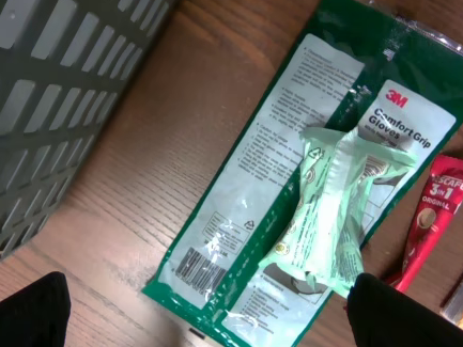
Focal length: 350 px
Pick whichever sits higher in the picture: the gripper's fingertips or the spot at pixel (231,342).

The gripper's fingertips.

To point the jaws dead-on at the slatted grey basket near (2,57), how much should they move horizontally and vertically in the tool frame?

Left by 6.7 cm and up by 5.5 cm.

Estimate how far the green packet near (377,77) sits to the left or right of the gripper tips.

Right by 13.1 cm.

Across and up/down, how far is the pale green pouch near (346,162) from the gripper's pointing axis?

Right by 9.7 cm and down by 2.7 cm.

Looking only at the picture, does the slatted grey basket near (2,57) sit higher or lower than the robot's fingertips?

Higher.

